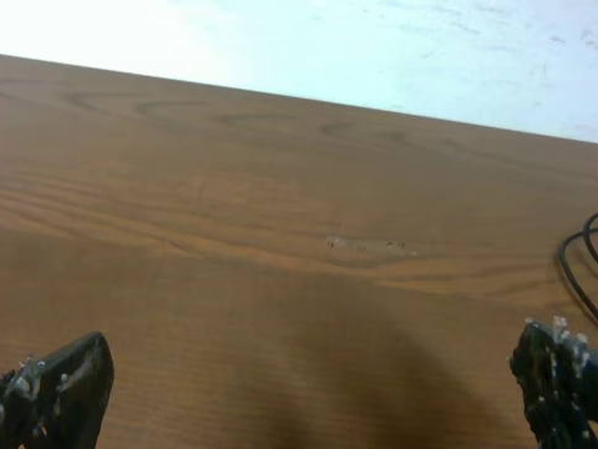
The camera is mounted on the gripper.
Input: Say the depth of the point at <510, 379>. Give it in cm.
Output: 27 centimetres
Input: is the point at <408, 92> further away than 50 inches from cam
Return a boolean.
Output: false
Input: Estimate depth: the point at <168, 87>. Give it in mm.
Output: 576 millimetres
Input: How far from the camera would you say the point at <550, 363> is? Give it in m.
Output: 0.08 metres
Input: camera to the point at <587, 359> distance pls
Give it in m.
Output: 0.08 metres
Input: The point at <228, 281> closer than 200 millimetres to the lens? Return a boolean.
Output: false
